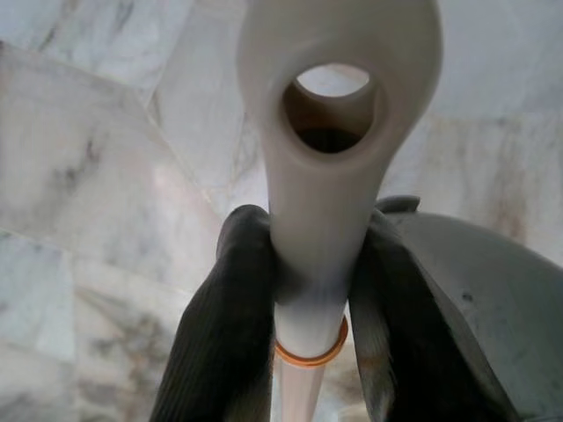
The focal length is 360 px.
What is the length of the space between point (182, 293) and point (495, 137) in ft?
2.03

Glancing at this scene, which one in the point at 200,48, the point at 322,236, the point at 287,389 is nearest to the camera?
the point at 322,236

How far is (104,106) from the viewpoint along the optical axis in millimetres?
626

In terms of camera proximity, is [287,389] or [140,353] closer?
[287,389]

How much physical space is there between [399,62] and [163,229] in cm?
62.2

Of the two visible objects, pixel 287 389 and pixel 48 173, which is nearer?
pixel 287 389

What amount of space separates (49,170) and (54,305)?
0.832ft

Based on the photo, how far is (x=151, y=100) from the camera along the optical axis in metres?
0.62

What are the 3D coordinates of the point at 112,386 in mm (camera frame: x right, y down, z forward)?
(-332, 339, 689)

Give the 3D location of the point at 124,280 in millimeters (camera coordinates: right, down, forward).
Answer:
(-296, 130, 663)

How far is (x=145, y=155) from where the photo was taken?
2.076 feet

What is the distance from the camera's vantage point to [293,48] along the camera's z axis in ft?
0.24

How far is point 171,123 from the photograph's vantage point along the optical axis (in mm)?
624

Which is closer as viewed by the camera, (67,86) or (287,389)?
(287,389)

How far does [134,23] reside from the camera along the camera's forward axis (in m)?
0.61

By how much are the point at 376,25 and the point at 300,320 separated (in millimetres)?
69

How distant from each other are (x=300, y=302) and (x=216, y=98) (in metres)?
0.58

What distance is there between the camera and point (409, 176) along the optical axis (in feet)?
2.04

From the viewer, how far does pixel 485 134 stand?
0.62 m

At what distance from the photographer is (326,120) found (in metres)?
0.07

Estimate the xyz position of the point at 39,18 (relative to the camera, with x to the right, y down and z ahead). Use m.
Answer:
(-0.422, -0.329, 0.617)

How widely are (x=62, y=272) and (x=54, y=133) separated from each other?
25.4cm

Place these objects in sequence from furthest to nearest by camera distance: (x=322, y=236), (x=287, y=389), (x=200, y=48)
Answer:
(x=200, y=48), (x=287, y=389), (x=322, y=236)
